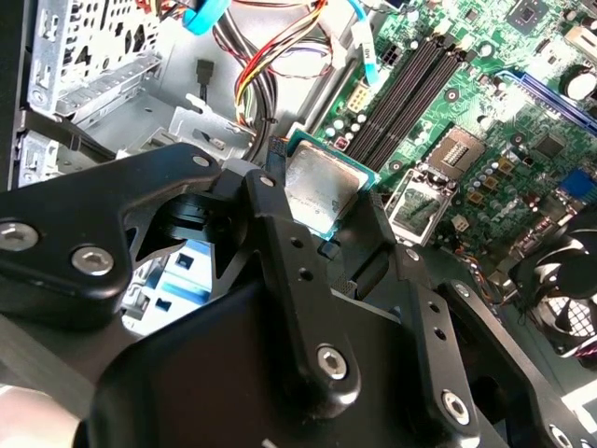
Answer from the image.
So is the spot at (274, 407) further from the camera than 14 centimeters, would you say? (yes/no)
no

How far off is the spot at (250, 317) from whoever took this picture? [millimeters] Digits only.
73

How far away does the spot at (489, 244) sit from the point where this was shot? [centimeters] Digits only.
38.0

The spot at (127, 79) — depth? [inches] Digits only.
9.9

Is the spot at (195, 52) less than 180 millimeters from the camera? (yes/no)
no

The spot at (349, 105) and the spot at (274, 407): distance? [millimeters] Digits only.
280

